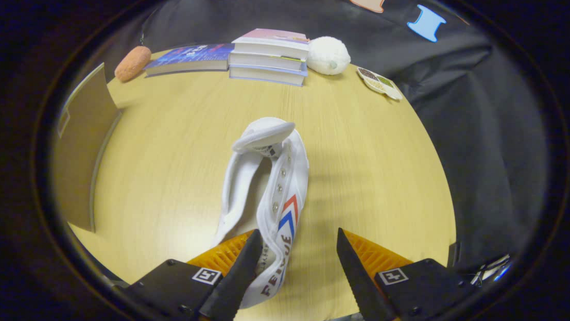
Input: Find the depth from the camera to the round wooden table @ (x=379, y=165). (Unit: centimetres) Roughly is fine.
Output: Maybe 28 cm.
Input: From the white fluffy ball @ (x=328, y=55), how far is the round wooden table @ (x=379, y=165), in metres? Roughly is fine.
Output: 0.32 m or so.
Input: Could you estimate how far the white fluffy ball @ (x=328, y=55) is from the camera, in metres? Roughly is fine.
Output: I'd estimate 0.33 m.
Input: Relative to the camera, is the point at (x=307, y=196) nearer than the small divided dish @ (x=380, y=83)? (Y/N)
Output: Y
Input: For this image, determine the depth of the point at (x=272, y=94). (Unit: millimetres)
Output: About 321 mm from the camera.
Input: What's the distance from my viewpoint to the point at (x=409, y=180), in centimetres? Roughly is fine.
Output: The camera is 27 cm from the point at (x=409, y=180).
